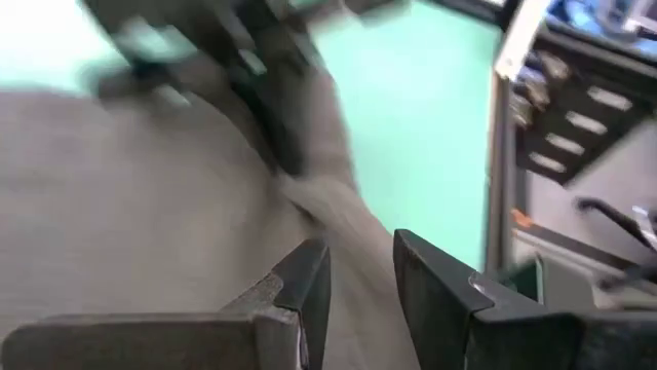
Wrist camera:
Input: For this image, determine the depth of the point at (x=465, y=61). (in cm) Number only.
Output: 43.0
Input: From the viewpoint of this shot, is the point at (x=191, y=249) under 13 centimetres away? Write 1 for yes and 0 for no.
Output: 0
Input: Could you check which is nearer to the camera, the point at (x=291, y=220) or the point at (x=404, y=133)?
Output: point at (x=291, y=220)
Input: Depth to the point at (x=423, y=36), please. (in cm) Number only.
Output: 45.8
Input: Find the distance between the point at (x=465, y=34) and the camera. (in cm) Number only.
Output: 49.1
Input: How far does the camera sit from the point at (x=544, y=44) (cm)? Number only.
Output: 47.5
